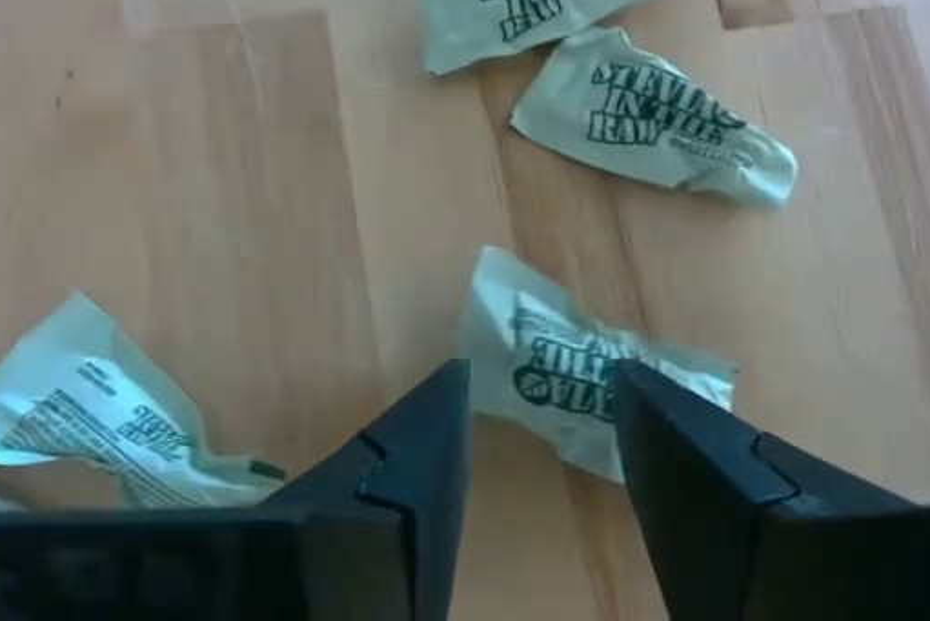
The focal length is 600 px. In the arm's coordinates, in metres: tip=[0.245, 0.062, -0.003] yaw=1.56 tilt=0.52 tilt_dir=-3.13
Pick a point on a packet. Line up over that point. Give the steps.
Packet: pixel (597, 383)
Going straight down, the gripper lands at: (558, 390)
Offset right in the image ≈ 0.008 m
Offset up in the image ≈ 0.001 m
Image right, in the arm's axes = (cos(yaw), sin(yaw)) = (cos(1.56), sin(1.56)) = (0.011, 1.000)
Image up, in the arm's axes = (-sin(yaw), cos(yaw)) = (-1.000, 0.011)
Move = offset right × image right + offset up × image up = 0.008 × (0.011, 1.000) + 0.001 × (-1.000, 0.011) = (-0.001, 0.008) m
Target = tip + move = (0.245, 0.062) + (-0.001, 0.008) = (0.244, 0.070) m
Distance to move = √((-0.001)² + 0.008²) = 0.008 m
Lined up to begin with (within 0.02 m)? 0.008 < 0.02, so yes
